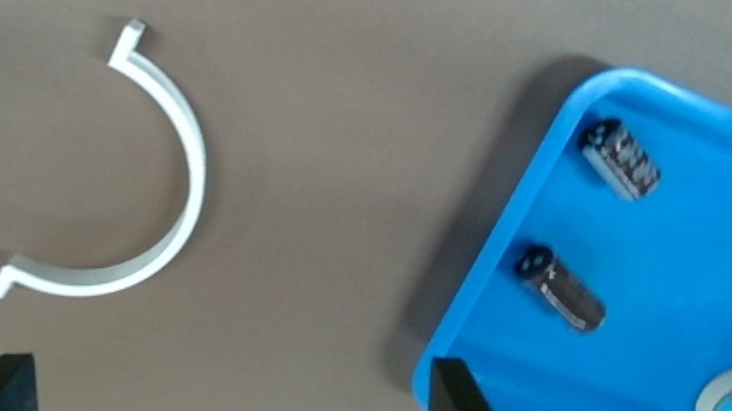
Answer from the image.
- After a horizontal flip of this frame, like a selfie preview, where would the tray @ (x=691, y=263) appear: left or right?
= left
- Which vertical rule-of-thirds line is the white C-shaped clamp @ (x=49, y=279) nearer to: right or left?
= left
